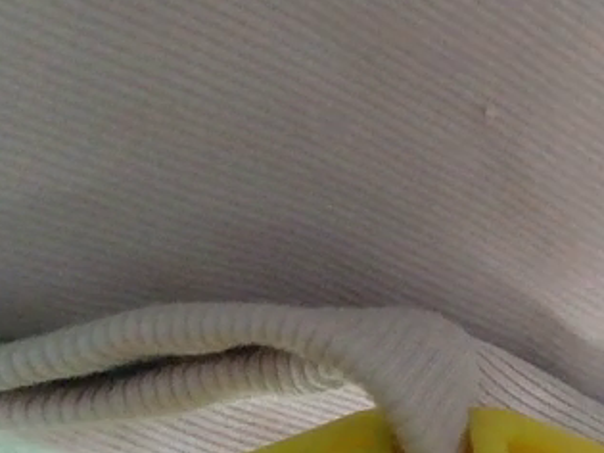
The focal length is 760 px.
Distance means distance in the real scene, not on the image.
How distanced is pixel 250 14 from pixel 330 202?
28 mm

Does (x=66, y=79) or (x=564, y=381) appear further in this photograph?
(x=564, y=381)

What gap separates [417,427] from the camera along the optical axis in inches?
3.18

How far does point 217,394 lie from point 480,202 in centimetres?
4.4

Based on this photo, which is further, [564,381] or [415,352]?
[564,381]

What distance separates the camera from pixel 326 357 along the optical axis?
0.293 feet

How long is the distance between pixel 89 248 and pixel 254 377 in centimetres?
2.8

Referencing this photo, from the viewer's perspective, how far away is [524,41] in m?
0.092

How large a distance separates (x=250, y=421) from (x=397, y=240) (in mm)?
36

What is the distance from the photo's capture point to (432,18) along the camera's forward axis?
90mm

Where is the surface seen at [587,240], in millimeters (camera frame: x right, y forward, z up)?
(42, 108, -2)

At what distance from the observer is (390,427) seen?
8.3cm

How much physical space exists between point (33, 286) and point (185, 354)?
0.025 meters

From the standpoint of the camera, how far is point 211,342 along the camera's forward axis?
0.314 feet

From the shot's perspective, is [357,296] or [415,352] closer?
[415,352]

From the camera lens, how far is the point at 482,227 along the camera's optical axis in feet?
0.348

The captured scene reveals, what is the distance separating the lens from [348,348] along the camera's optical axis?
0.290 ft

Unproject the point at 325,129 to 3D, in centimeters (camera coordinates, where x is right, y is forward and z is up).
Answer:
(0.3, 9.8, 1.3)

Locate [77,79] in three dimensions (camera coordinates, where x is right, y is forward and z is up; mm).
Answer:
(-27, 95, 18)

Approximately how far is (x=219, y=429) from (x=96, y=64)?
0.057 m

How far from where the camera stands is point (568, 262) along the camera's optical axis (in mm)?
109
